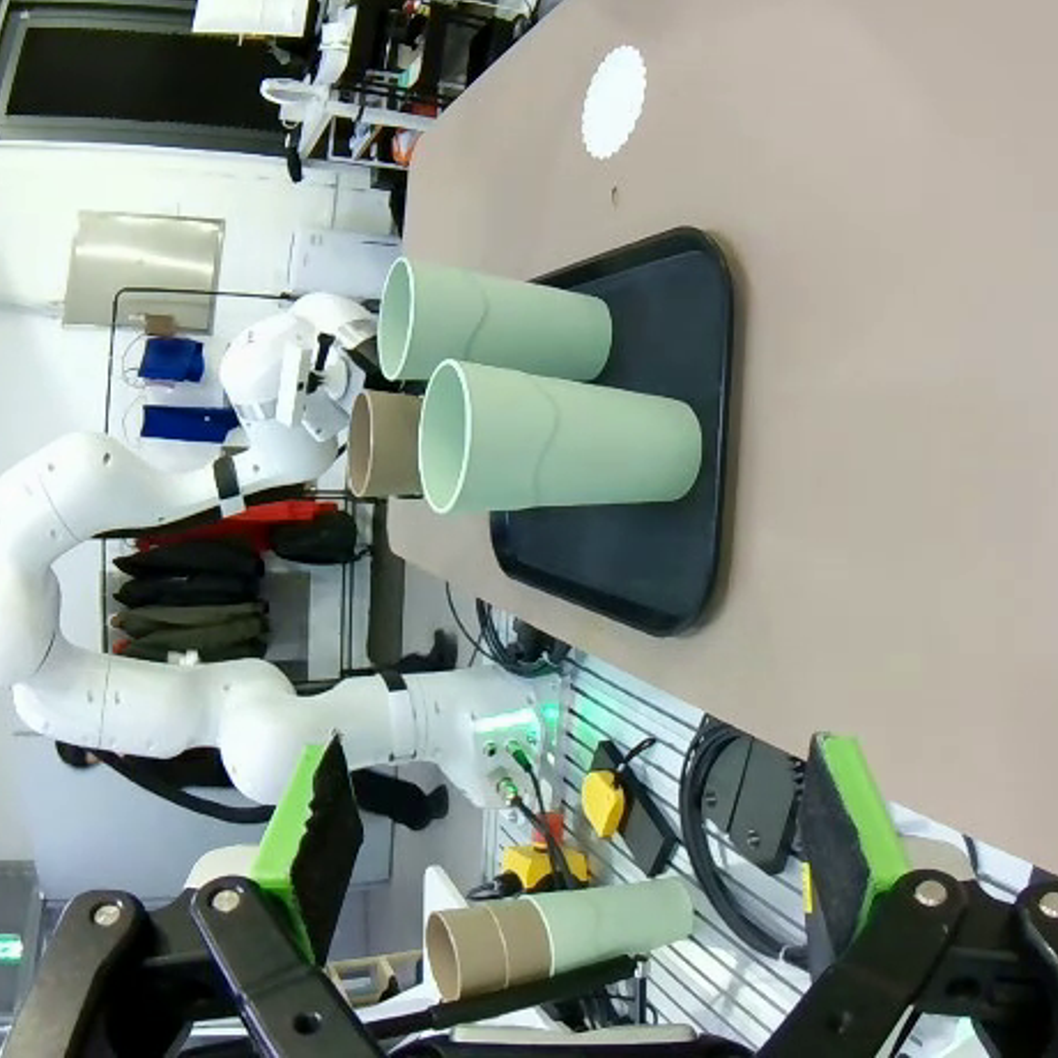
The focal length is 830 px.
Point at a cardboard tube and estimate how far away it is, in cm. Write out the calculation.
Pixel: (382, 470)
Endpoints: (384, 394), (384, 495)
Size in the image = 495 − 394 = 101 px
Physical size ≈ 8.1 cm
Distance from the camera = focal length × physical size / size in the image = 830 × 8.1 / 101 = 66.6 cm
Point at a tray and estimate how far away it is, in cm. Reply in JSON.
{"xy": [638, 564], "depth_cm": 57.5}
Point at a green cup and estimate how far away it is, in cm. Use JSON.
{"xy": [504, 438], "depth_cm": 43.9}
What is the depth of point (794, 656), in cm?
43.7
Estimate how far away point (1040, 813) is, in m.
0.293
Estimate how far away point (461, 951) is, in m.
0.643
